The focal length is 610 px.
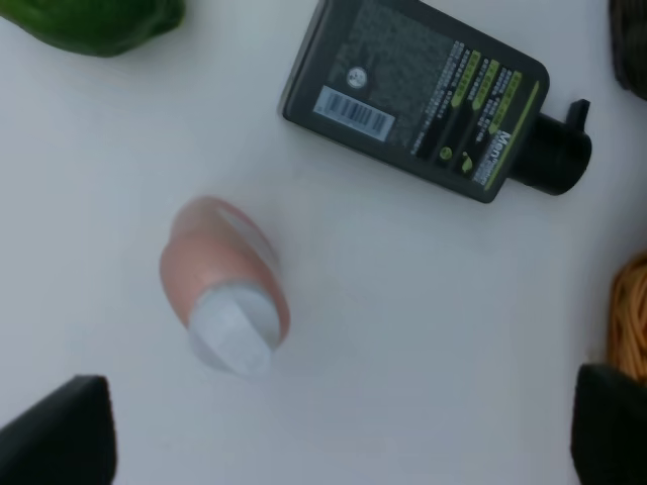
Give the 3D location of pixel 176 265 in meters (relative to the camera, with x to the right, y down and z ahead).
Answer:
(-0.050, 0.006, 0.207)

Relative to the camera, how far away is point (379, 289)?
1.075 ft

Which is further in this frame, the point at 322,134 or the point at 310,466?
the point at 310,466

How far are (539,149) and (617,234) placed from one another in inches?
3.88

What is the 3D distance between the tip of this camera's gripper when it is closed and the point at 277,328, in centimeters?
7.3

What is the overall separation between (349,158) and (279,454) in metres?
0.172

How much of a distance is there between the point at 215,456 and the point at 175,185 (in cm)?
15.4

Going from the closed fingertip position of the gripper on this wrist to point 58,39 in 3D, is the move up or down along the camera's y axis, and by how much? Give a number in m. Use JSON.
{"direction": "up", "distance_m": 0.098}

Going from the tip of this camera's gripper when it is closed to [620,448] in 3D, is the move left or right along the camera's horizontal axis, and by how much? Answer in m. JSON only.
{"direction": "right", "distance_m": 0.046}

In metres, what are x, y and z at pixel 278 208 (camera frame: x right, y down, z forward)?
(-0.023, -0.018, 0.297)

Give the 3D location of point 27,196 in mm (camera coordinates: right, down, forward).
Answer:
(-129, -22, 269)

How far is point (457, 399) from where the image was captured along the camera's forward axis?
0.362m

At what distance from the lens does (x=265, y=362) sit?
0.593ft

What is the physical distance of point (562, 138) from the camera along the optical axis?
27.5 cm

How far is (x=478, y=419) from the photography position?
1.216ft

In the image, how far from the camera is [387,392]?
352mm

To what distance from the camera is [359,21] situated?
240 mm

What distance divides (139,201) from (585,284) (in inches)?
9.57

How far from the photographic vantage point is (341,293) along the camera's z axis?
1.059 ft

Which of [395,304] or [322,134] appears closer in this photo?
[322,134]

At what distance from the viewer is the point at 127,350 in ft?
0.993

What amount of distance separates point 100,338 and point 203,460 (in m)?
0.092

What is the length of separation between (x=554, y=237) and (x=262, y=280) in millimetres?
199

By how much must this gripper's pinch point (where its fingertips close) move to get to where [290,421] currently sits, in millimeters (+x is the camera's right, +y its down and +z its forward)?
(-22, 68, 223)

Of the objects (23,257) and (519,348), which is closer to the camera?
(23,257)
